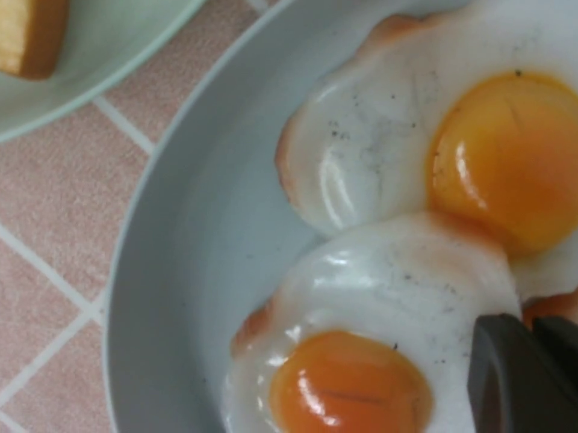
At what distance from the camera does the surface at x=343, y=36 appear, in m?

Roughly 0.116 m from the viewpoint.

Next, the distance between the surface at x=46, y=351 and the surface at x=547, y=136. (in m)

About 0.127 m apart.

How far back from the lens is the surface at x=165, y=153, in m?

Approximately 0.112 m.

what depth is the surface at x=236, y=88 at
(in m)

I'd say 0.114 m.

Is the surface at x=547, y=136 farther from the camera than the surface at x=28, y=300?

No.

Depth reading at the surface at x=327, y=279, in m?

It's roughly 0.111 m from the lens.

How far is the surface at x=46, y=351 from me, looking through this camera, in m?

The camera is 0.141 m from the surface at x=46, y=351.

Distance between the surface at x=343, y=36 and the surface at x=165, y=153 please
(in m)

~0.044 m

